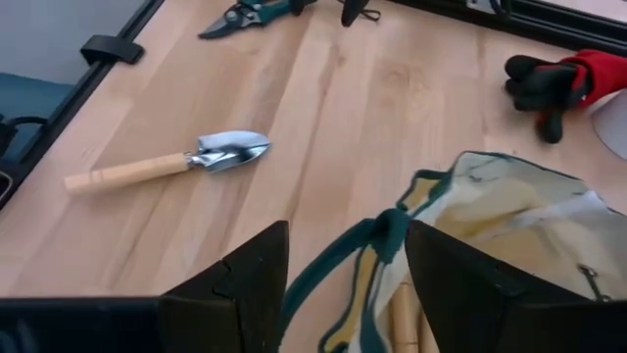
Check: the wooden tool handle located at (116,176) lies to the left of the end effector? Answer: Yes
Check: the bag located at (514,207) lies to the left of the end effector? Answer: No
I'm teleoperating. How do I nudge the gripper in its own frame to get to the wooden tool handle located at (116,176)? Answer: It's 183 mm left, 38 mm down and 160 mm forward.
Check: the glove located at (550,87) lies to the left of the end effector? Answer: No
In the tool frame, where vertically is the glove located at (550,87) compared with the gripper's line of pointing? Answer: Estimate: 27 mm up.
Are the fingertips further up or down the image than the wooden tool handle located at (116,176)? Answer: The fingertips are further down in the image.
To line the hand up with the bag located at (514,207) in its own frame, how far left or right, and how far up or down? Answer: To center the bag located at (514,207) on the tool axis, the gripper moves 104 mm right and 23 mm down.
